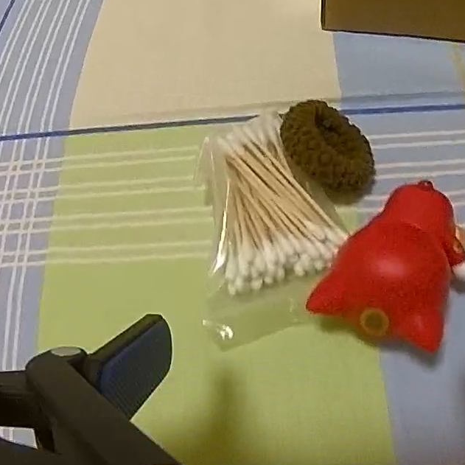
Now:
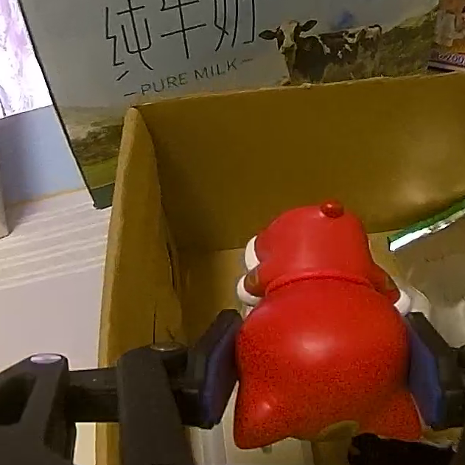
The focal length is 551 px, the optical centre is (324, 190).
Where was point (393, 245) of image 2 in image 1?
out of view
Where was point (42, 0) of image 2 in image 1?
out of view
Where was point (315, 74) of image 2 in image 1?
out of view
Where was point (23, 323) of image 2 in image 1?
out of view
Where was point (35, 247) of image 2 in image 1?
out of view
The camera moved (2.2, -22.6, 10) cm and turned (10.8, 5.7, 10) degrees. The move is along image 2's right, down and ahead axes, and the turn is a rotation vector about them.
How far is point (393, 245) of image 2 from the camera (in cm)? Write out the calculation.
Same point in image 1: out of view, so can't triangulate
Estimated depth ≈ 34.6 cm
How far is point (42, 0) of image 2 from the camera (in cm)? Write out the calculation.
Same point in image 1: out of view, so can't triangulate
Estimated depth ≈ 24.7 cm
